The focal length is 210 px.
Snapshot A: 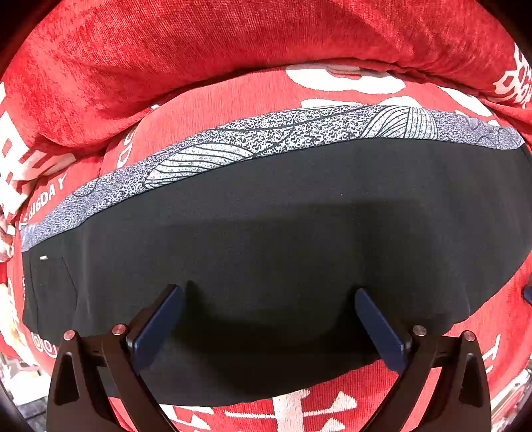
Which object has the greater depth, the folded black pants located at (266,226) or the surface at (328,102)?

The surface at (328,102).

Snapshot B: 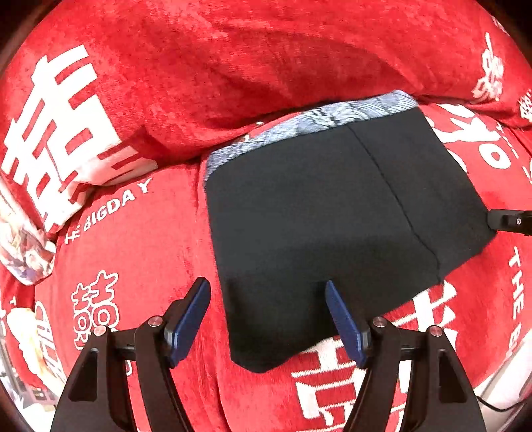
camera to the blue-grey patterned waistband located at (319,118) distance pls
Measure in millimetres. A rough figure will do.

175 mm.

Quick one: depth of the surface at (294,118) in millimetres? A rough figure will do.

177 mm.

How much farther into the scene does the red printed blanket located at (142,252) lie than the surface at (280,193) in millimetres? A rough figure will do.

99 mm.

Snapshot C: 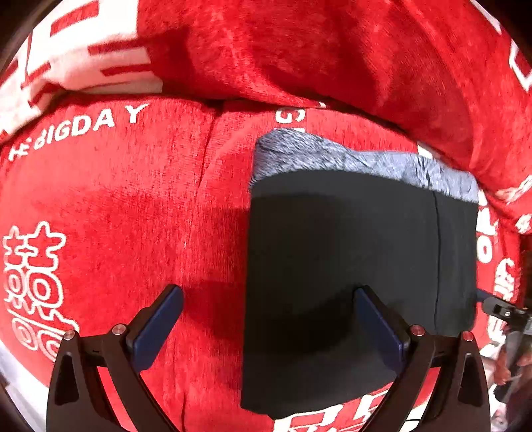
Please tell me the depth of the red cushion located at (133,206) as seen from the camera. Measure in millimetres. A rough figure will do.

163 mm.

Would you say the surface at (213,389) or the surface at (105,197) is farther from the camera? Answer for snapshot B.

The surface at (105,197).

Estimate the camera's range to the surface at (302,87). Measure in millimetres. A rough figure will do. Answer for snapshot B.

225 mm.

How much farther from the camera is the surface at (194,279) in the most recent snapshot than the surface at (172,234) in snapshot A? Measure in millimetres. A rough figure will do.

47 mm.

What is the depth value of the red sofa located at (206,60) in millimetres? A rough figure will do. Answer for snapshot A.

129 mm.

